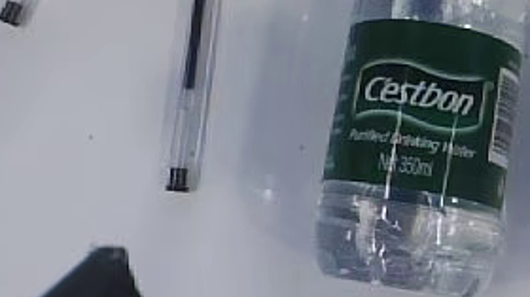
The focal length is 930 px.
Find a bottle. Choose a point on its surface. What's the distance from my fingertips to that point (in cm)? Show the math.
Where the fingertips would meet: pixel (365, 274), depth ~ 12.1 cm
Bottle: pixel (428, 89), depth ~ 28.6 cm
Forward = object depth - fingertip depth = 28.6 - 12.1 = 16.5 cm
Right of the fingertips ~ 1.8 cm
Down from the fingertips ~ -2.2 cm
Straight-line distance = sqrt(forward**2 + right**2 + down**2) = sqrt(16.5**2 + 1.8**2 + (-2.2)**2) = 16.7 cm
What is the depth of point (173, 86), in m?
0.359
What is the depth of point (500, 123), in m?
0.295
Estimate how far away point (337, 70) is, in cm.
35.3
